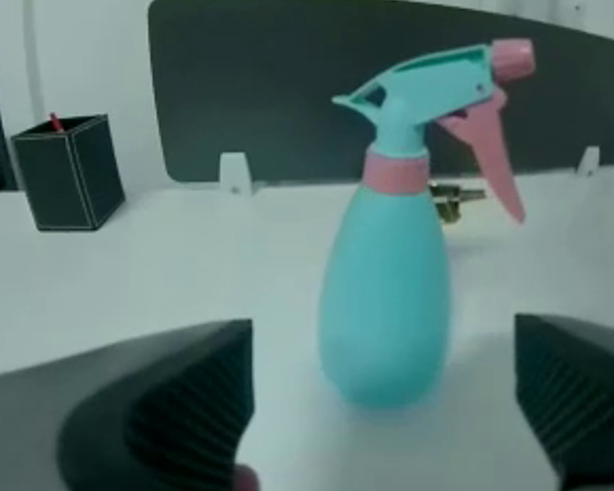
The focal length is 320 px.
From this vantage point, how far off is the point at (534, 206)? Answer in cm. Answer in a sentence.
I'd estimate 35.5 centimeters.
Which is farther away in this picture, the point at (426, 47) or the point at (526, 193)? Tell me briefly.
The point at (526, 193), by depth.
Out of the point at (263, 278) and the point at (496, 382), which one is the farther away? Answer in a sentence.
My answer is the point at (263, 278).
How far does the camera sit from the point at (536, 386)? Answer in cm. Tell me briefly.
Somewhere near 7.6 centimeters.
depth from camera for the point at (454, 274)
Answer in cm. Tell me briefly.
Around 27.3 centimeters.
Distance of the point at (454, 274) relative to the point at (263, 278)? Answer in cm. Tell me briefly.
Approximately 16.9 centimeters.
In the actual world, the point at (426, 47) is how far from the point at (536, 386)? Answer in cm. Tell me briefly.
About 38.0 centimeters, straight-line.
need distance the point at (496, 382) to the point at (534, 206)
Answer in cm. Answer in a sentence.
The distance is about 28.5 centimeters.
